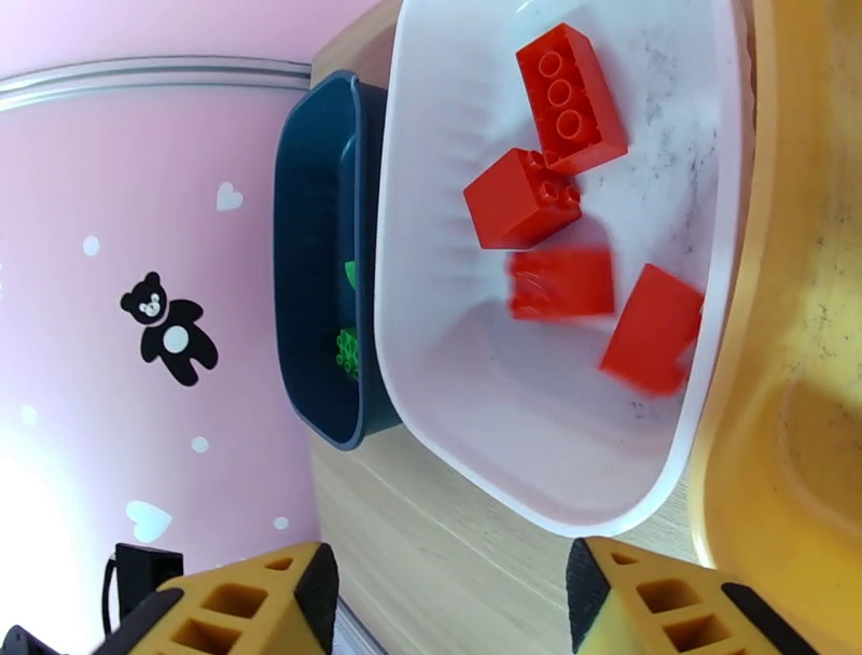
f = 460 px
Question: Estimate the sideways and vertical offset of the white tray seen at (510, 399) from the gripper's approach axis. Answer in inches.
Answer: 1.2 inches to the right, 1.8 inches down.

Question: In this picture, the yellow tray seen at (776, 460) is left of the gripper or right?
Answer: Right.

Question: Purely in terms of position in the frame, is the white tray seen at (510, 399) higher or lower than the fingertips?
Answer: Higher.

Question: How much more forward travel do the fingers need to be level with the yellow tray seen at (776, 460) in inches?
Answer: 1.3 inches.

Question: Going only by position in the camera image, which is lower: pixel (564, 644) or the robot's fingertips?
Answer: Pixel (564, 644).

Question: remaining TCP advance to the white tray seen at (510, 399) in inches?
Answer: 5.1 inches.

